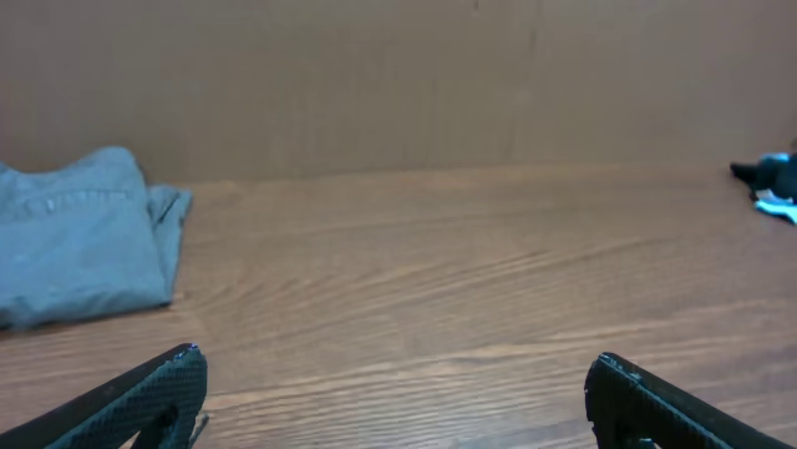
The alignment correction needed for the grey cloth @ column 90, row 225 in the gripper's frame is 298 millimeters to the left and 97 millimeters down.
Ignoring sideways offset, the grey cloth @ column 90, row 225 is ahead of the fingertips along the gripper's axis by 275 millimeters.
